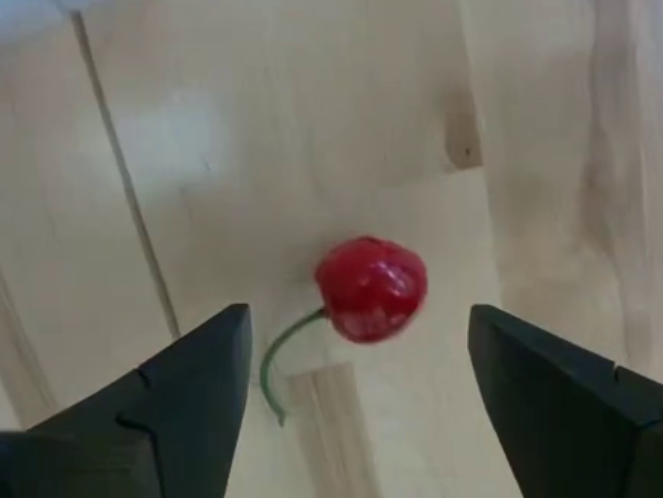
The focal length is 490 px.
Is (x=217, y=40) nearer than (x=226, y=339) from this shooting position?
No

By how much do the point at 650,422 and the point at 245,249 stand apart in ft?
0.29

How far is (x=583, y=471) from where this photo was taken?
72 millimetres

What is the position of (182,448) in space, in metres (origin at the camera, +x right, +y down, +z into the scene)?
(-0.019, 0.026, 0.064)

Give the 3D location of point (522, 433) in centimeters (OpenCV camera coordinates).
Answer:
(3.4, 3.2, 8.7)

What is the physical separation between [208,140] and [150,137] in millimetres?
13

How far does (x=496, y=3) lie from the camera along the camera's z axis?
0.12 m

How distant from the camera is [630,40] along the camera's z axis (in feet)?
0.41

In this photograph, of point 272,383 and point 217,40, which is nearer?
point 217,40

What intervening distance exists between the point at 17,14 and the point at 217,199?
5.8cm

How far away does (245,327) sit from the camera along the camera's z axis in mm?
96

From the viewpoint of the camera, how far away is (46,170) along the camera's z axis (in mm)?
112

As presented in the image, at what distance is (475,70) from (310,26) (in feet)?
0.14

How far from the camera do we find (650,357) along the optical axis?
0.15 meters

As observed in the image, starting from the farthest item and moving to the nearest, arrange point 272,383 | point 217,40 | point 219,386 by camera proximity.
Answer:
1. point 272,383
2. point 217,40
3. point 219,386

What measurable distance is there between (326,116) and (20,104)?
6.9 cm

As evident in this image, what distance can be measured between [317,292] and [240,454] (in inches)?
1.99

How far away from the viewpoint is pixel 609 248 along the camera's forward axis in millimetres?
136

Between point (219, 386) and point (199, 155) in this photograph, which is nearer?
point (219, 386)

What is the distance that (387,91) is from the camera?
0.12 meters

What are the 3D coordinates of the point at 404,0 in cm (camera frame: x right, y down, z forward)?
(1.7, -5.8, 11.4)

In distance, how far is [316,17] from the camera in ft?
0.37

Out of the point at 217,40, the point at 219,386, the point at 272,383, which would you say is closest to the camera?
the point at 219,386
